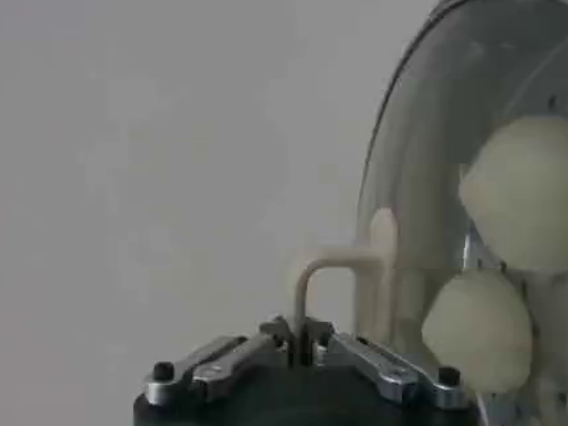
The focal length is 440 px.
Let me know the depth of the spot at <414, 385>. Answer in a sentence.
The spot at <414, 385> sits about 12.0 cm away.
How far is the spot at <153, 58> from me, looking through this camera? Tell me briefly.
Close to 48.6 cm.
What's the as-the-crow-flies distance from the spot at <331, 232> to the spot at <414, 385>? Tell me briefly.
Around 38.6 cm, point to point.
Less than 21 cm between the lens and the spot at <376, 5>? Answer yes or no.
no
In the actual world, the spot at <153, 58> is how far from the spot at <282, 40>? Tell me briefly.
Straight line: 14.8 cm.
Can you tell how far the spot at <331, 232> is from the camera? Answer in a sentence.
I'd estimate 50.5 cm.
